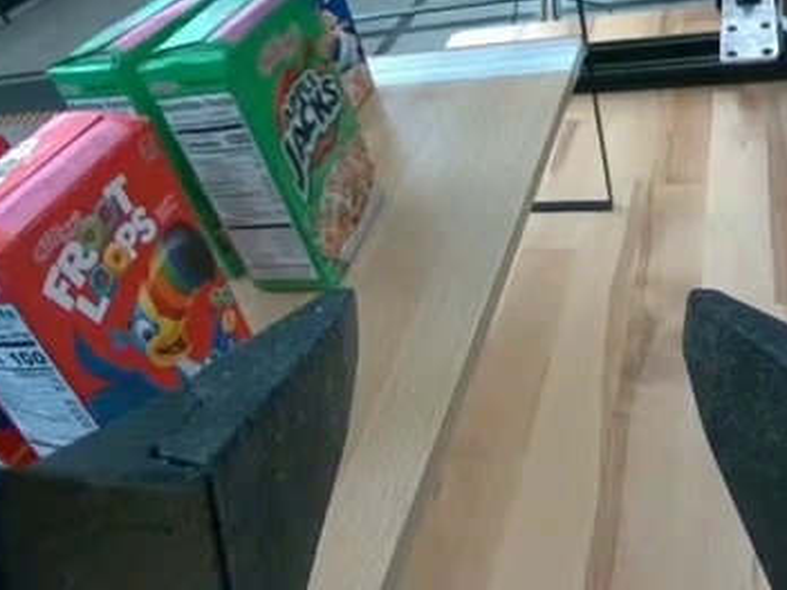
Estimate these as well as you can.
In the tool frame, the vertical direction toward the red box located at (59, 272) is down.
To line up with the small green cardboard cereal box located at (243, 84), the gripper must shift left.
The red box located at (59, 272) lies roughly 0.153m from the fingertips.
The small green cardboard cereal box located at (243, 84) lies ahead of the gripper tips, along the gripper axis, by 0.185m.
